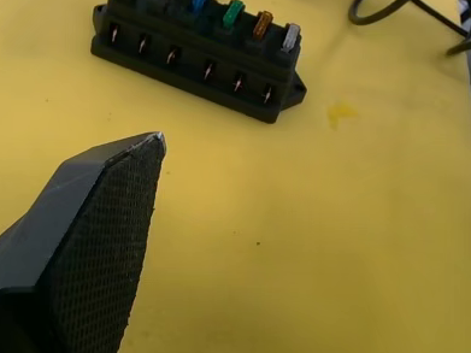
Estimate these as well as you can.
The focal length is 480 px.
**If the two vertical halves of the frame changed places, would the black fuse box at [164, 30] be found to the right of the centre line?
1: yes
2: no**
1

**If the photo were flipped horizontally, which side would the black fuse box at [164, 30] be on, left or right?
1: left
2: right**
2

